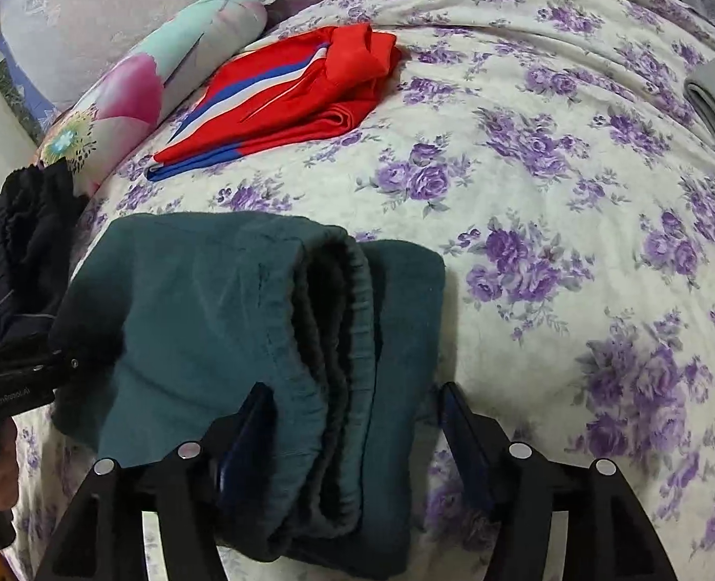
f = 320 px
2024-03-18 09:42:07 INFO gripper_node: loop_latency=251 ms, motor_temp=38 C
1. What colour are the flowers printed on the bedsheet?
The flowers on the bedsheet are purple.
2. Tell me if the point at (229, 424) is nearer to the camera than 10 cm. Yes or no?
Yes.
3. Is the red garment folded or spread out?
Folded
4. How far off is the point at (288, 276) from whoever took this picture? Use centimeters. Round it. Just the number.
9
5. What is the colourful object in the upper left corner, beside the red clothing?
A pillow with a floral print
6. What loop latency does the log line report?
The log line reports a loop latency of 251 ms.
